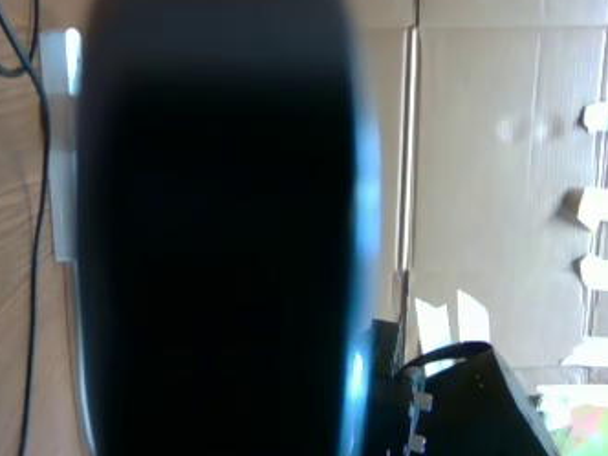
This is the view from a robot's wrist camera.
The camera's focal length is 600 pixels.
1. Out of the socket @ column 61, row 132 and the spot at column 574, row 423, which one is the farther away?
Checking the socket @ column 61, row 132 against the spot at column 574, row 423, the farther from the camera turns out to be the spot at column 574, row 423.
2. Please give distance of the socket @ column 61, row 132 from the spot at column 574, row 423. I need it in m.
The Euclidean distance from the socket @ column 61, row 132 to the spot at column 574, row 423 measures 1.037m.
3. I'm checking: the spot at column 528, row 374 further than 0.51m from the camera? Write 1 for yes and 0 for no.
1
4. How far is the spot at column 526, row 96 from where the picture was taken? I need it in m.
The camera sees the spot at column 526, row 96 at a depth of 0.982m.
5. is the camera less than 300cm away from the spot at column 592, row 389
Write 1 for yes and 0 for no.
1
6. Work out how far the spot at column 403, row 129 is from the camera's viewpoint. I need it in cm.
Relative to the camera, the spot at column 403, row 129 sits at a depth of 96.6cm.
